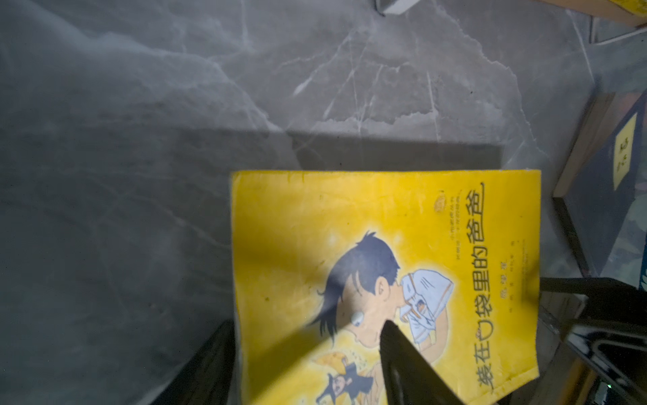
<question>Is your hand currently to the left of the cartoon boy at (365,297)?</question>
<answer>yep</answer>
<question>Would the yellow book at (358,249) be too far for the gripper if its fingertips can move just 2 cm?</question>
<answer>yep</answer>
